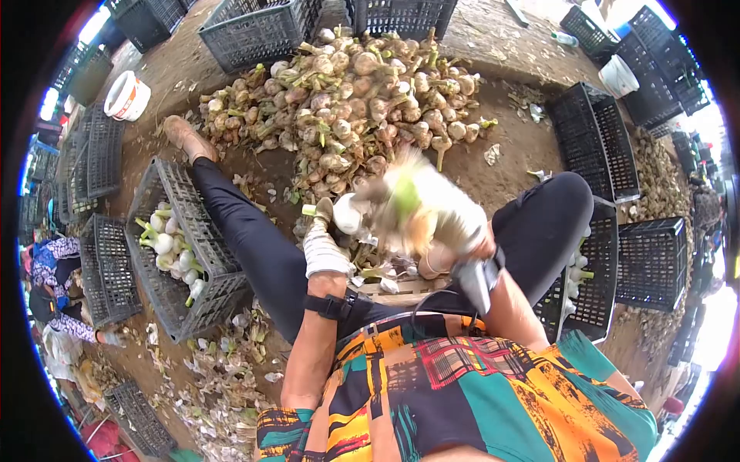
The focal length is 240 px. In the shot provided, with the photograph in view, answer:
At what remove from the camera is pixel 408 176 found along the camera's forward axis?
227 millimetres

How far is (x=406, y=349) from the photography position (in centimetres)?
27.3

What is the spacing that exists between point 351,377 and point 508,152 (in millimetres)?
771

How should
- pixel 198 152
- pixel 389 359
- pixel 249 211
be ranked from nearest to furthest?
1. pixel 389 359
2. pixel 249 211
3. pixel 198 152

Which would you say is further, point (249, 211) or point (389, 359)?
point (249, 211)

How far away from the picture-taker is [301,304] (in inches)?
13.40

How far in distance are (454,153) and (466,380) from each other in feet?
2.09

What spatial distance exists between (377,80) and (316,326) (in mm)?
549

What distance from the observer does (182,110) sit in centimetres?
56.0

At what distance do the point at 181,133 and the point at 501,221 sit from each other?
871 millimetres

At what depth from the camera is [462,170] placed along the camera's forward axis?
2.179 feet

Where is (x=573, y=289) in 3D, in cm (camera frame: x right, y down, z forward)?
(65.8, 18.2, 59.7)

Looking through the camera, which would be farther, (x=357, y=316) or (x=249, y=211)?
(x=249, y=211)

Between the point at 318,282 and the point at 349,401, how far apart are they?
17.4 centimetres

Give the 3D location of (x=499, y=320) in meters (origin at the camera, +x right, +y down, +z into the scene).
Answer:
(0.161, 0.114, 0.277)

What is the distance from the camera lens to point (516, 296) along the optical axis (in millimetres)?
270

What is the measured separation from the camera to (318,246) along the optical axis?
34.5 cm

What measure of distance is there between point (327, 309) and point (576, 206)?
421 millimetres

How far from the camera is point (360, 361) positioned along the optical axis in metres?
0.28

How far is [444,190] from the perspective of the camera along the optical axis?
227mm

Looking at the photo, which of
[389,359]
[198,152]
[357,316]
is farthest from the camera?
[198,152]

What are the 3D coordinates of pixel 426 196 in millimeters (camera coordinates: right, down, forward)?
(41, -35, 206)
